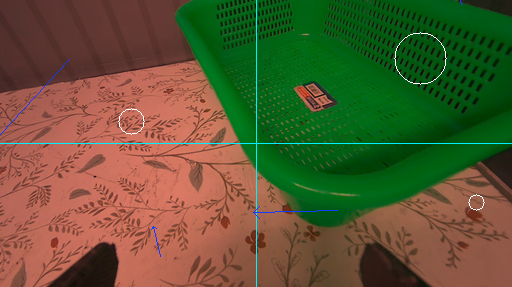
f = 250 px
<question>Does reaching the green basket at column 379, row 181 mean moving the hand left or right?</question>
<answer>Confirmed: right.</answer>
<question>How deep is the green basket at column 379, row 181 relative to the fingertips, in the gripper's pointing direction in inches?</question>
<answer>That'd be 1.3 in.</answer>
